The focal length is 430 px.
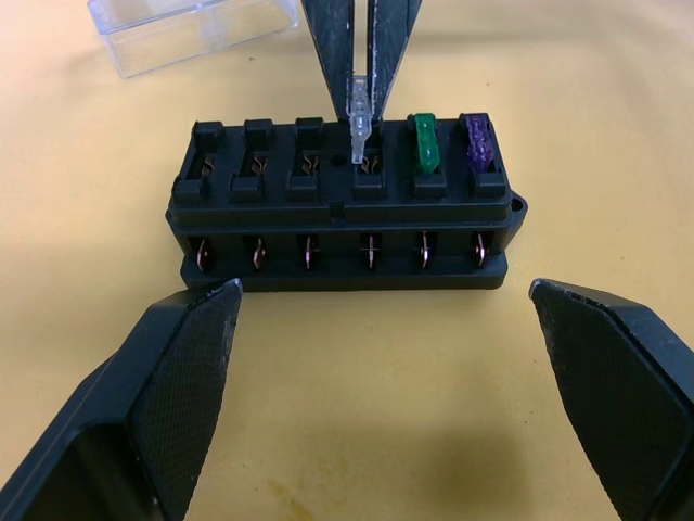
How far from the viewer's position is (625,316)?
0.071 m

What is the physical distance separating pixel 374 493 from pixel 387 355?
34mm

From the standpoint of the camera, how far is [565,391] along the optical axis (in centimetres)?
8.5

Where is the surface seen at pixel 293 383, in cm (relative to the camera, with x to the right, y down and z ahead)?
(-1.4, 3.4, 11.2)

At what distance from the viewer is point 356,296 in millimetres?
127

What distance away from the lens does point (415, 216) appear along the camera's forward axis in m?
0.109

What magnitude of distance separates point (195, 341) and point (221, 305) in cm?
1.5

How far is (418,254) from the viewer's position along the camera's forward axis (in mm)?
117

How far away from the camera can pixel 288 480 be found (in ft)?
0.323

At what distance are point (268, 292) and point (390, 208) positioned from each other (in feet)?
0.152

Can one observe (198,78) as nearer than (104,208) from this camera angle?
No

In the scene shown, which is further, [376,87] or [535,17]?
[535,17]

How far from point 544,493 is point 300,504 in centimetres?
5.4

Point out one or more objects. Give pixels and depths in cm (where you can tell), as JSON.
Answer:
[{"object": "clear fuse", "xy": [357, 106]}, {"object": "box", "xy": [345, 207], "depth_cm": 10.7}, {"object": "green fuse", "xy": [424, 141], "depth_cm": 11.2}]

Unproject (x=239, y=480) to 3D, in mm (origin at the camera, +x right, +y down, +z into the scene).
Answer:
(-25, 52, 98)

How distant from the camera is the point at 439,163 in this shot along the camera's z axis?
111 mm

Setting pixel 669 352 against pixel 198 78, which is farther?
pixel 198 78

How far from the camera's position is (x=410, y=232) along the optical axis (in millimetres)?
111
